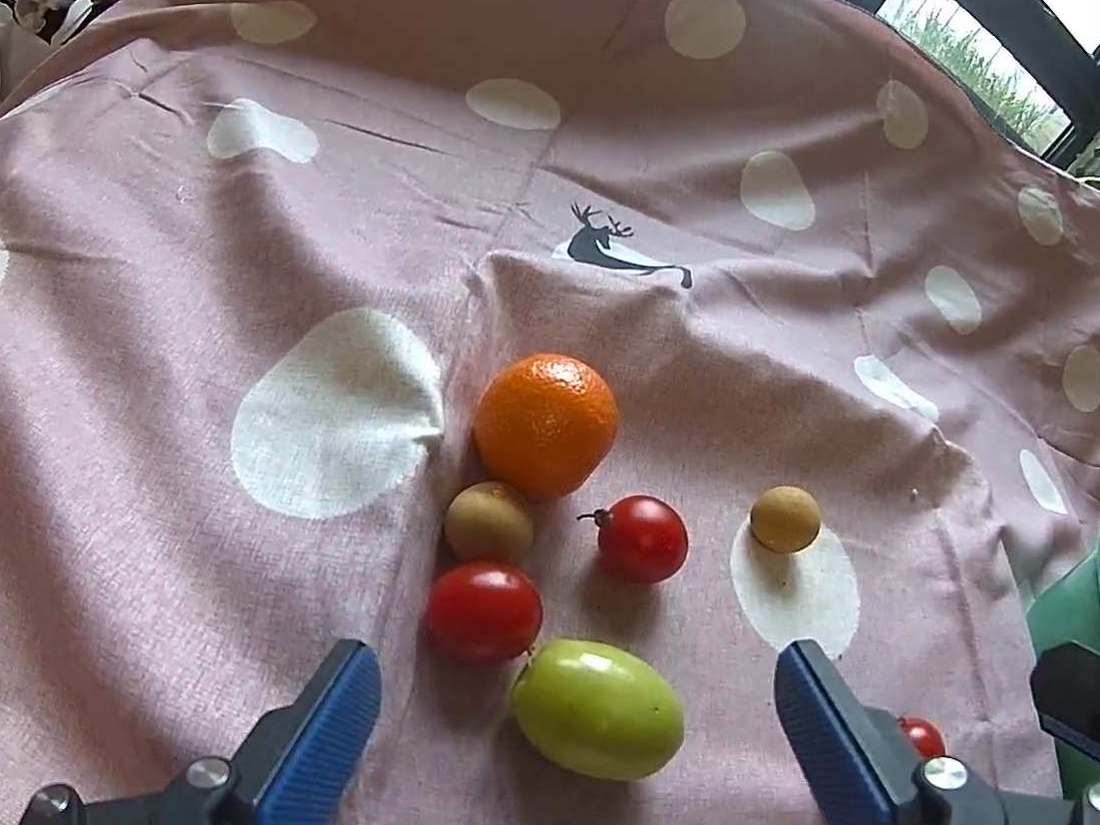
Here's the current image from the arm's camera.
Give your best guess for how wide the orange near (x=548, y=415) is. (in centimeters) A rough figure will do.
4 cm
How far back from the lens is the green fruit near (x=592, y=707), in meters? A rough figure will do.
0.14 m
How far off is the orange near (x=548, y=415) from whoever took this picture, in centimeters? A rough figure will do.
18 cm
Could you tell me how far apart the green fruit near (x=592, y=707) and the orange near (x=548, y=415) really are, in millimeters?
83 mm
